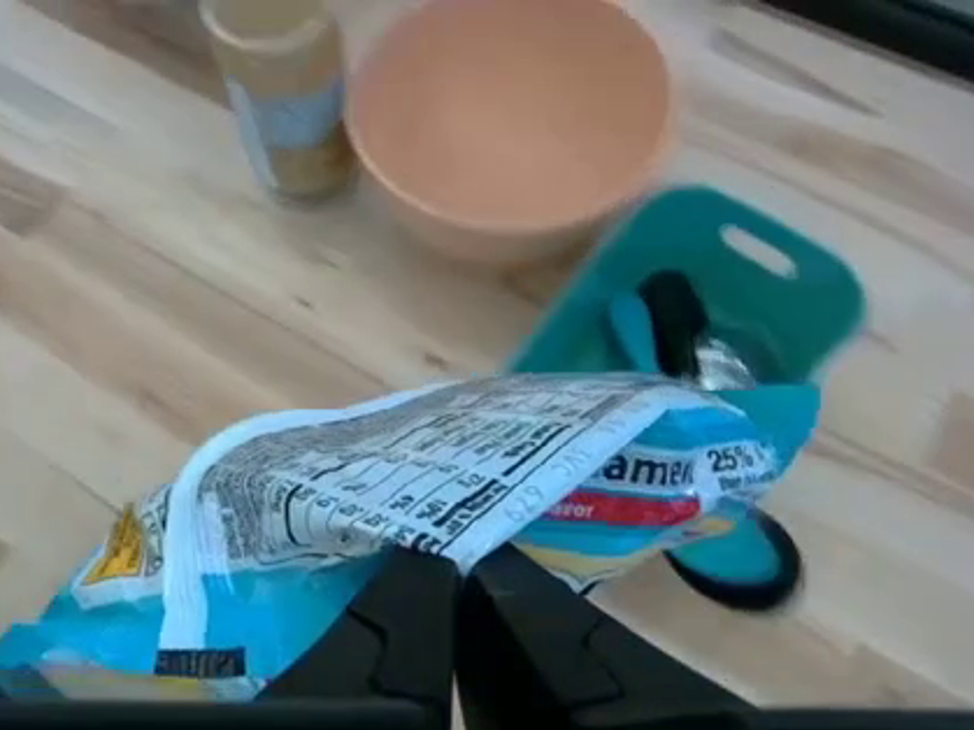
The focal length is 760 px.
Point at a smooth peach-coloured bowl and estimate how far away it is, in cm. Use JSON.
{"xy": [510, 94], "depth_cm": 40.2}
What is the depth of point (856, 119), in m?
0.413
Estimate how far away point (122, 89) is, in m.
0.457
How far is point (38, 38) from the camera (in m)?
0.478
